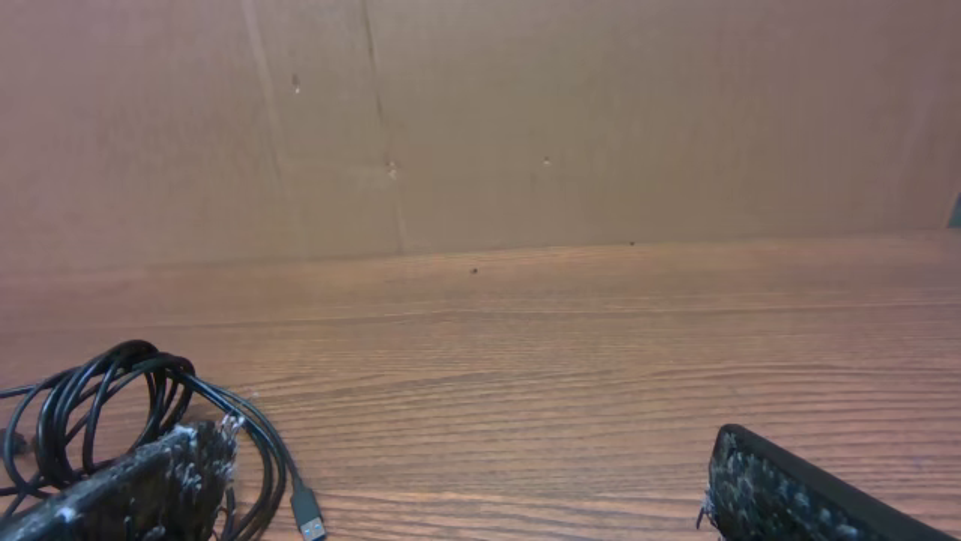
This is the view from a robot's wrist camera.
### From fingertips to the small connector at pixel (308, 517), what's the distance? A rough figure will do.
approx. 25 cm

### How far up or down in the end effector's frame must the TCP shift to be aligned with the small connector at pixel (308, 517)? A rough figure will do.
down by 19 cm

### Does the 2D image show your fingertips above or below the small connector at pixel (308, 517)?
above

